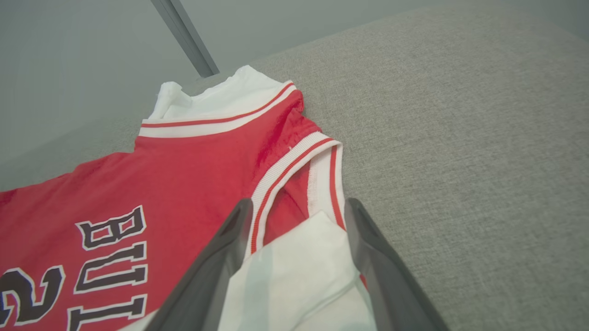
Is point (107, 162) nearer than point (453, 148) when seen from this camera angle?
No

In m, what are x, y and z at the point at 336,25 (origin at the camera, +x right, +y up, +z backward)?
(0.093, 0.357, -0.503)

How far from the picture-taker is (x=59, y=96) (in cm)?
60.1

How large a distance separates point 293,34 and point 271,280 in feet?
1.863

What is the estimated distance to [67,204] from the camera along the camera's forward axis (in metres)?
0.195

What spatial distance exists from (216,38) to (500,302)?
0.638m

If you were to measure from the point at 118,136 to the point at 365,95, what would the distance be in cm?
27.7

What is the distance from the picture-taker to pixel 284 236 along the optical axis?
11.8 centimetres

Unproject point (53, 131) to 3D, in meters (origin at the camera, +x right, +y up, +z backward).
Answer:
(-0.769, 0.168, -0.688)

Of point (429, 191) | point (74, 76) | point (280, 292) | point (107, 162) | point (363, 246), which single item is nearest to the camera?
point (363, 246)

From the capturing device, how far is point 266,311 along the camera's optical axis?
3.99 inches

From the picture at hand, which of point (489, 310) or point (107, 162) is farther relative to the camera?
point (107, 162)

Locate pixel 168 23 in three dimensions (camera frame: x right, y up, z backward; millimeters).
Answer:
(-286, 364, -500)

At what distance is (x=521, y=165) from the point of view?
12.3 centimetres

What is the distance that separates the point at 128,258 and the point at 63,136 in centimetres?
32.6

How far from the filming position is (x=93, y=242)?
0.165 metres

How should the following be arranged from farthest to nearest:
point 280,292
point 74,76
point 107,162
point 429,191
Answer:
point 74,76 > point 107,162 > point 429,191 > point 280,292

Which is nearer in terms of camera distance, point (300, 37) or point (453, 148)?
point (453, 148)

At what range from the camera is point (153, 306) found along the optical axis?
12.6 cm

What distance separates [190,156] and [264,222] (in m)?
0.095

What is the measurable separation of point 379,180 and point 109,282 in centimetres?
18.2

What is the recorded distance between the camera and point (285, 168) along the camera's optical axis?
0.146m

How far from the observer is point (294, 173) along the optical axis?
14.9 cm
